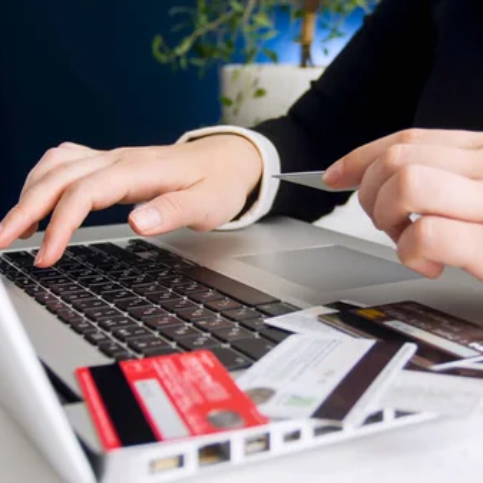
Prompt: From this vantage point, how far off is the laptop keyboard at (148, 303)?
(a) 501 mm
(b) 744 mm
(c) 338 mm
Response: b

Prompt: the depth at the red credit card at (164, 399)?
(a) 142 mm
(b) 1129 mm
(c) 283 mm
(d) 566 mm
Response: d

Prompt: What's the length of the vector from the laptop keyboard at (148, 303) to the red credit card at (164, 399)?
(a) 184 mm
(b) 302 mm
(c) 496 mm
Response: a

